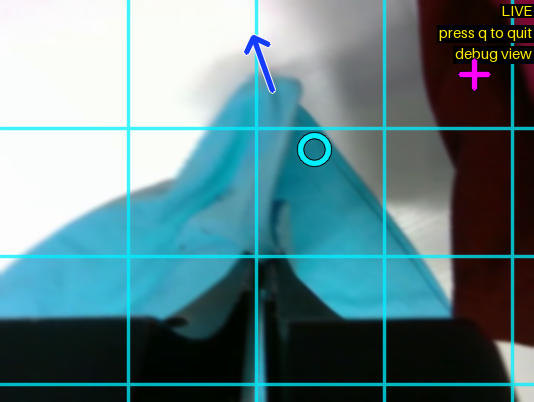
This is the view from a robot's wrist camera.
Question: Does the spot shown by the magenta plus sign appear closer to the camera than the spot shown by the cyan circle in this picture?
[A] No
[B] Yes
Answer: [B]

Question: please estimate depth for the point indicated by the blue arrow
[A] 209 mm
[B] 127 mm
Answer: [A]

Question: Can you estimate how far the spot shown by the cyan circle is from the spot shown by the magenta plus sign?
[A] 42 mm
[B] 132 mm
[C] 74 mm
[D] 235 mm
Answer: [B]

